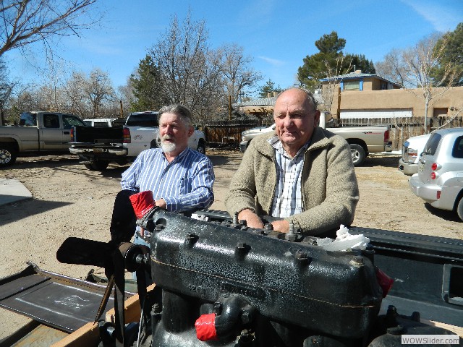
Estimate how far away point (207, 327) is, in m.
0.95
